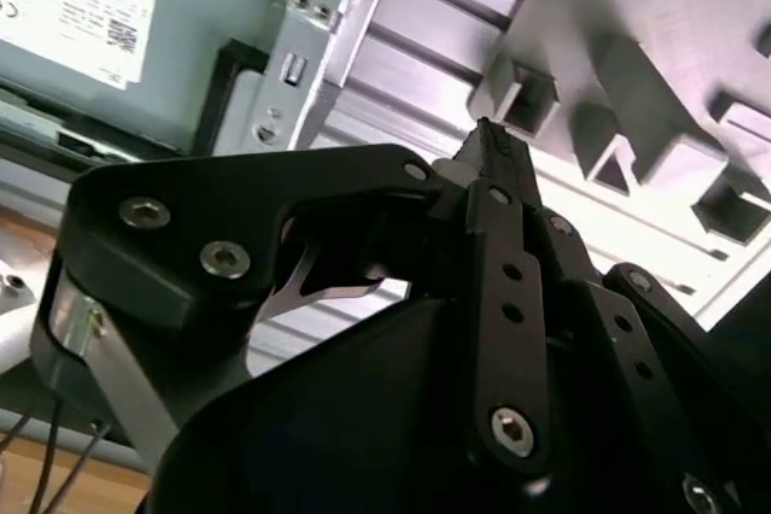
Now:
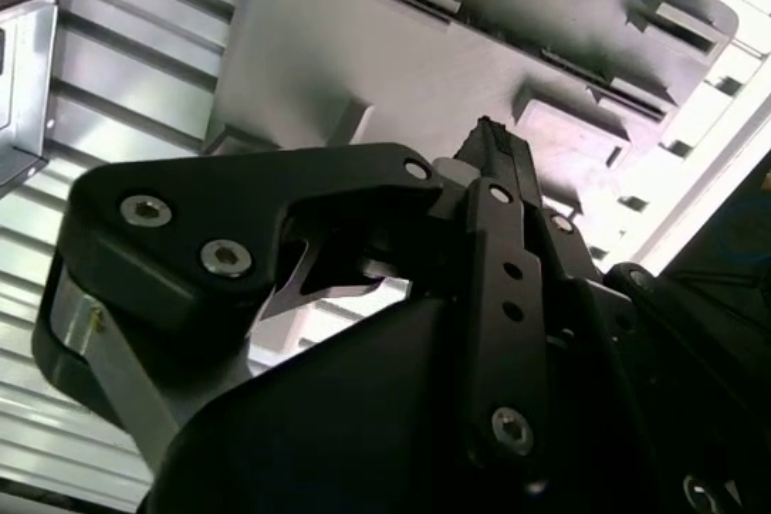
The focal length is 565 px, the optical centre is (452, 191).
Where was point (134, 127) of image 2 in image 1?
[422, 63]
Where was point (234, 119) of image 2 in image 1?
[522, 55]
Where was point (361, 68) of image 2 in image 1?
[640, 9]
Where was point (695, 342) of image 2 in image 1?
on the gripper
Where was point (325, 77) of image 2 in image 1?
[608, 17]
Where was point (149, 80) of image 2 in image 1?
[451, 21]
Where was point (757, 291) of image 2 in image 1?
out of view
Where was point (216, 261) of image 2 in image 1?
on the gripper
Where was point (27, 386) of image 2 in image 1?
hidden
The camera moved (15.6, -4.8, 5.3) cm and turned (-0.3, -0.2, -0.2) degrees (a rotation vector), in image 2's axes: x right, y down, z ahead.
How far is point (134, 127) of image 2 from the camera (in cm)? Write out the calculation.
Same point in image 1: (422, 63)
Lens distortion: small
With the camera's turn undone = (422, 63) rotated by (0.3, 0.2, 0.2) degrees = (424, 60)
Disparity in x = 424 - 134 = 290 px
Pixels from centre = 424 - 452 = -28 px
Depth = (focal length * move right - pixels from centre * move ahead) / disparity = (565 * 15.6 - (-28) * 5.3) / 290 = (8814 - (-148.4)) / 290 = 8962.4 / 290 = 30.9 cm
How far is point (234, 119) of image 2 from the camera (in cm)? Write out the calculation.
Same point in image 1: (522, 55)
Lens distortion: small
With the camera's turn undone = (522, 55) rotated by (0.3, 0.2, 0.2) degrees = (525, 52)
Disparity in x = 525 - 234 = 291 px
Pixels from centre = 525 - 452 = 73 px
Depth = (focal length * move right - pixels from centre * move ahead) / disparity = (565 * 15.6 - 73 * 5.3) / 291 = (8814 - 386.9) / 291 = 8427.1 / 291 = 29.0 cm
